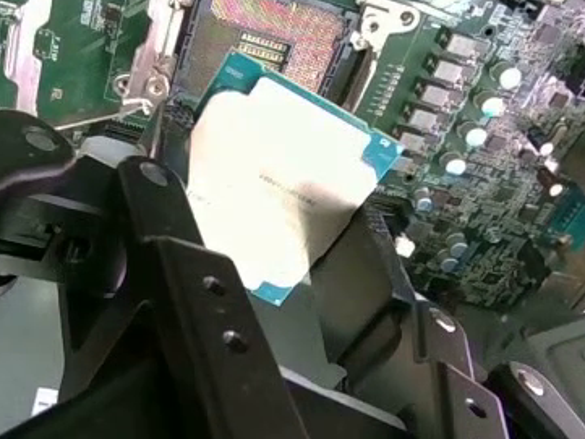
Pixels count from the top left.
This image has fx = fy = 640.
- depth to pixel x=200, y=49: 9.5 in
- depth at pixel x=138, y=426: 2.7 in
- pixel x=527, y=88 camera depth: 10.5 in
